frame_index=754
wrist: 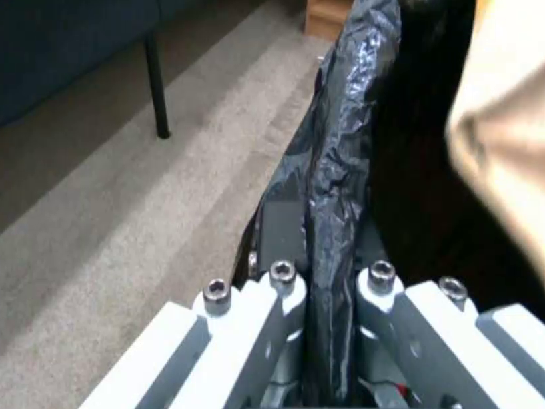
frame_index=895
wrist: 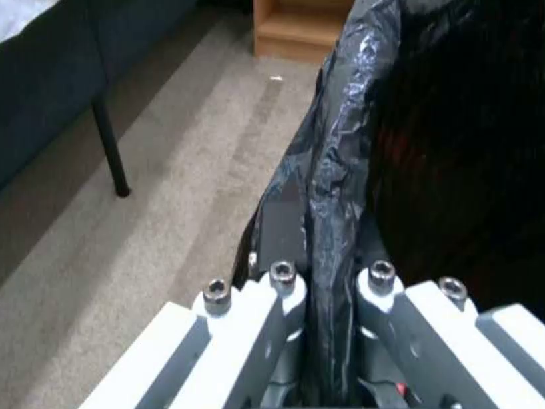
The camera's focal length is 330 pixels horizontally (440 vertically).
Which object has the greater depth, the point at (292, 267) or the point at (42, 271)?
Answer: The point at (42, 271)
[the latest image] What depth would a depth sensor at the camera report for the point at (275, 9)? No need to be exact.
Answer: 1.22 m
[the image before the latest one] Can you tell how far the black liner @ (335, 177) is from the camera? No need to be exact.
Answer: 0.11 m
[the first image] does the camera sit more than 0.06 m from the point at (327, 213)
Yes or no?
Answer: Yes
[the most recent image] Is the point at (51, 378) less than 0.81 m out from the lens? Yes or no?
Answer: Yes
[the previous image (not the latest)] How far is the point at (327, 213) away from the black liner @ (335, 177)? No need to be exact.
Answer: 0.01 m
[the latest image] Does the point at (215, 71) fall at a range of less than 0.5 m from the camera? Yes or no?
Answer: No
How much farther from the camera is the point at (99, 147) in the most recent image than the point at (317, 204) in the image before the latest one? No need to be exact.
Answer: 0.69 m
